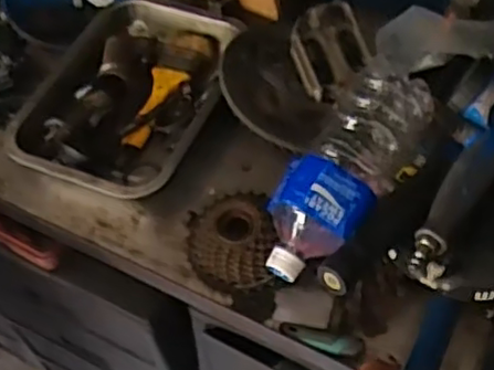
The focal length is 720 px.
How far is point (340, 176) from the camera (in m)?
0.614
